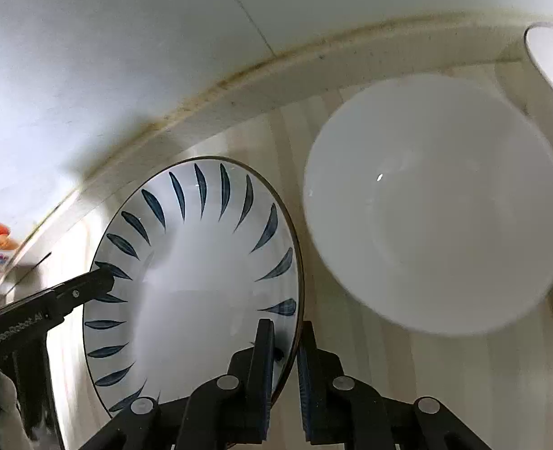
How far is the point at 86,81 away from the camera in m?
0.148

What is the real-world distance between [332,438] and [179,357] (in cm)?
12.8

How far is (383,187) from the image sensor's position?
0.514ft

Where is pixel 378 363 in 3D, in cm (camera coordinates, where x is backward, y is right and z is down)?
(-12.8, 5.4, 7.2)

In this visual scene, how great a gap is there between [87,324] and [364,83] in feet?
0.863

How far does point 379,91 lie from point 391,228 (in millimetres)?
75

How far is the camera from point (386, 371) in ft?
0.410

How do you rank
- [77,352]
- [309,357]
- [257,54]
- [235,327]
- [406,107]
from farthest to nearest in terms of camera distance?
[77,352], [257,54], [235,327], [406,107], [309,357]

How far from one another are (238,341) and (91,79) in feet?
0.672

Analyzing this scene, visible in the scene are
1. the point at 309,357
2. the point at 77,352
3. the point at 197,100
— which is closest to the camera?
the point at 309,357

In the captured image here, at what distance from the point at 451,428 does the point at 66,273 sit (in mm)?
413

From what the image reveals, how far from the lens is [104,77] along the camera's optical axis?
0.152 meters

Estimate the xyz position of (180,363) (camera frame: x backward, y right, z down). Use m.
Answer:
(-0.153, -0.061, 0.085)

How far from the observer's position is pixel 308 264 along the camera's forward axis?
162 millimetres

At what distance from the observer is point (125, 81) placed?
16.2 cm

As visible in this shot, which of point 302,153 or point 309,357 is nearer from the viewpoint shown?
point 309,357

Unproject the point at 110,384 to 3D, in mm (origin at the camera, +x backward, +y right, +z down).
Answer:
(-142, -115, 103)

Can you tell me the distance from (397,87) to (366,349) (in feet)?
0.446

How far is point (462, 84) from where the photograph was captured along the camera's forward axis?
95 millimetres

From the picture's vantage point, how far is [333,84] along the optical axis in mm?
185

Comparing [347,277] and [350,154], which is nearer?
[347,277]

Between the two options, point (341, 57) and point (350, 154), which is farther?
point (341, 57)

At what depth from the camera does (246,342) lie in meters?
0.141
